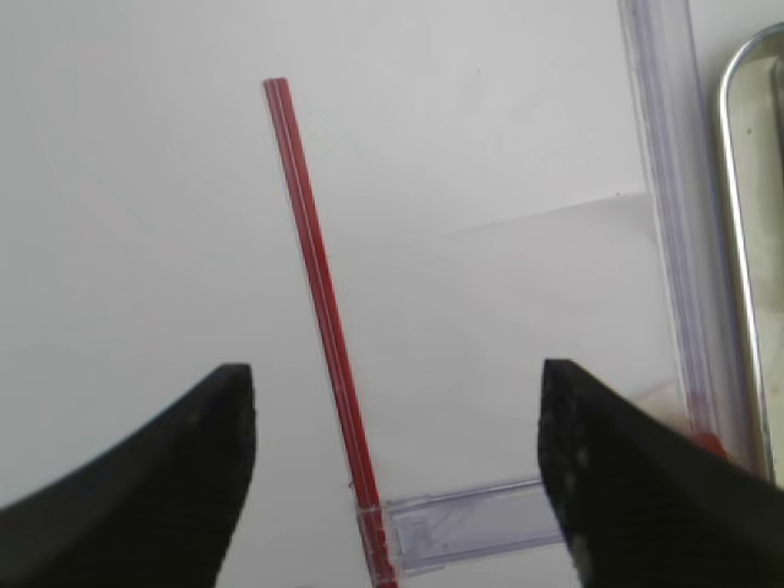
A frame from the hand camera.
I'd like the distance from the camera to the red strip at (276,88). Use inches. 10.8 inches
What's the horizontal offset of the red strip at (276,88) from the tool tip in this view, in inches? 2.1 inches to the left
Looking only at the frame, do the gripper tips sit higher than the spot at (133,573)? yes
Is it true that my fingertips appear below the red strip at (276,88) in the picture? yes
